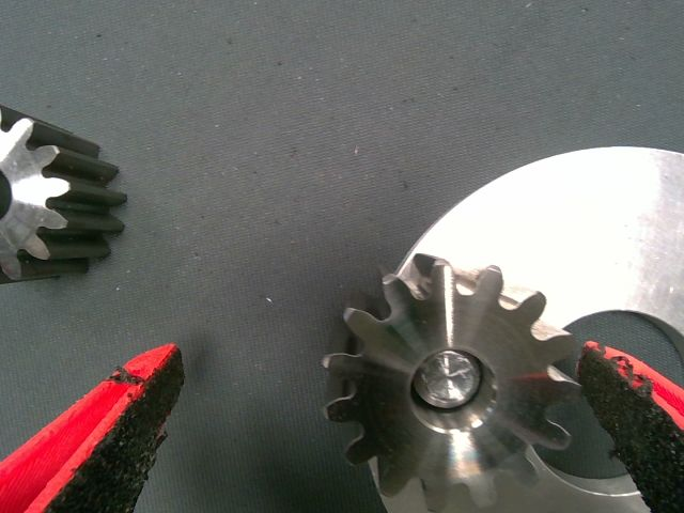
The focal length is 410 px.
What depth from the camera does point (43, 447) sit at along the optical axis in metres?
0.06

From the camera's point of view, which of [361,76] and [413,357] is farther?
[361,76]

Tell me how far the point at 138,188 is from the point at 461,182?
92 millimetres

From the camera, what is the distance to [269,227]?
11.7 centimetres

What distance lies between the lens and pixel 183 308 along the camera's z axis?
4.65 inches

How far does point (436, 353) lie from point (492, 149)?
6.3 centimetres

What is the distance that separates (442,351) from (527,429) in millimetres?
23

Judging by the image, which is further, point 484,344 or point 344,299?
point 344,299

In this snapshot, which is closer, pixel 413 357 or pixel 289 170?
pixel 413 357

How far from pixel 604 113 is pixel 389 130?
6.0 cm

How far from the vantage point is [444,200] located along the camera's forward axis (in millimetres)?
115

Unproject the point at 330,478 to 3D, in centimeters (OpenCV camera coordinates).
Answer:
(-0.5, 6.7, 12.1)

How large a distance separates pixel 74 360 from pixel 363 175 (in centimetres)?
10.0

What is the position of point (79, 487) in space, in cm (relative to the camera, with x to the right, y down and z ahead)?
(-4.0, 3.6, 6.1)

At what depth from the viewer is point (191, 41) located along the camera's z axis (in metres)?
0.11

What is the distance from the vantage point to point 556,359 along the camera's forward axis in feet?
0.26

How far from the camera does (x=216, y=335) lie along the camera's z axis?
119 mm

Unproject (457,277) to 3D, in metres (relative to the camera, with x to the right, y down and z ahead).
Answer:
(0.023, 0.006, 0.087)

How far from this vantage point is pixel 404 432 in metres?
0.08

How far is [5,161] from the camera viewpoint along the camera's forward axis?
0.09m

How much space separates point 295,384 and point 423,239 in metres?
0.06
